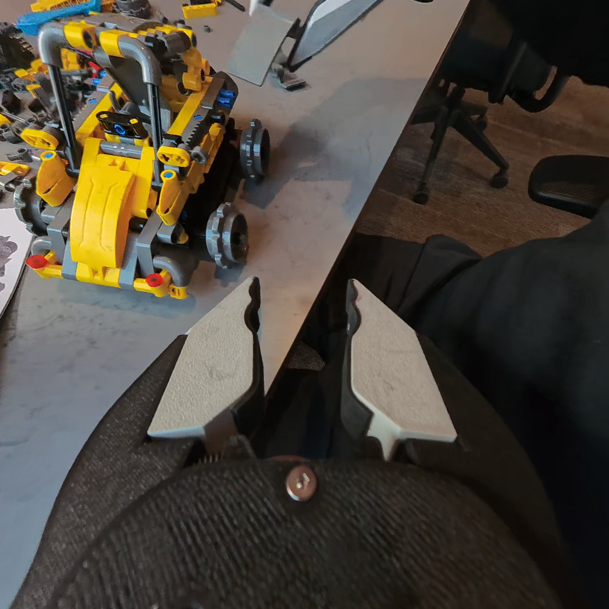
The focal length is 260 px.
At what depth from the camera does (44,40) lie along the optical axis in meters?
0.116

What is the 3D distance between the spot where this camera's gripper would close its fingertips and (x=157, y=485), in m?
0.118

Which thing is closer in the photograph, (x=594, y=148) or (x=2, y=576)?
(x=2, y=576)

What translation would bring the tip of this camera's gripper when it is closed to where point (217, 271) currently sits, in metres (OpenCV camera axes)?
(-0.059, -0.007, 0.021)

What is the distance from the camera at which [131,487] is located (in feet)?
0.172

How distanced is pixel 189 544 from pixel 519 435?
0.147 m

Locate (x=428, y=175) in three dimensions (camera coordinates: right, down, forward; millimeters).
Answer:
(514, -533, 1060)

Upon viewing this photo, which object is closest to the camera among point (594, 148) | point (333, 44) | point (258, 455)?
point (258, 455)

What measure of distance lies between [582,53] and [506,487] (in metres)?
0.339

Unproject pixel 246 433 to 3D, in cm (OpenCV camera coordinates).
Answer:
(-1.7, 3.7, 7.4)

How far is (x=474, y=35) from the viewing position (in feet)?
2.577

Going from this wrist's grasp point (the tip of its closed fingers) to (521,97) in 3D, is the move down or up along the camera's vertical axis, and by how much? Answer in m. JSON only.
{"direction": "up", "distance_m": 0.655}

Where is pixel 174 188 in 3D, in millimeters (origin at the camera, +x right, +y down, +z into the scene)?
(-69, -62, 136)

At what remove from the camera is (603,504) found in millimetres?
93

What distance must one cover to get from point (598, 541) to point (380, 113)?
0.318 metres

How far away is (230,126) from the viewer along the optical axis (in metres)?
0.188

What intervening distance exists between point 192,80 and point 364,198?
136mm

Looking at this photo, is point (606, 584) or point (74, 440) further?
point (74, 440)

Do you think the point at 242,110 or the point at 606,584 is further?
the point at 242,110

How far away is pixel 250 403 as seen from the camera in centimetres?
7.0

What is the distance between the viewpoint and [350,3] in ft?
0.437

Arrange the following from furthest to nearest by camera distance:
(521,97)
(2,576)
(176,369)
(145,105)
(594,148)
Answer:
(594,148), (521,97), (145,105), (2,576), (176,369)

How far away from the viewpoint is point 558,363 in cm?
12.1

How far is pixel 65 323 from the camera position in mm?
154

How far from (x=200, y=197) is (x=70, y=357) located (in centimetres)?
12.2

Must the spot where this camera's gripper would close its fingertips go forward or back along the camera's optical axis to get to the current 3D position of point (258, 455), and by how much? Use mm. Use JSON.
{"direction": "forward", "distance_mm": 86}

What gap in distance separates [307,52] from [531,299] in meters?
0.193
